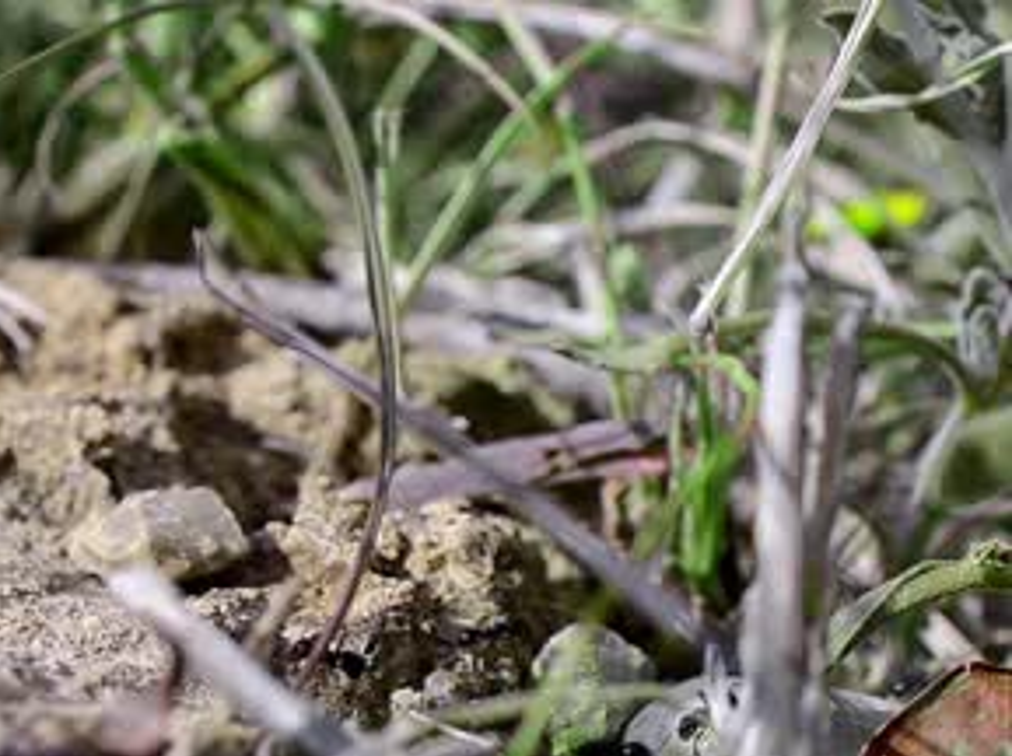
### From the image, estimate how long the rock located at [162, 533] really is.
2.2 centimeters end to end.

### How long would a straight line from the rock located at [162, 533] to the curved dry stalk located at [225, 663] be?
Close to 8.7 centimeters.

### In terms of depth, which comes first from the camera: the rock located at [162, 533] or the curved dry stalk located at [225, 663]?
the curved dry stalk

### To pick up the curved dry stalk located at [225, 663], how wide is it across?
Somewhere near 0.5 centimeters.

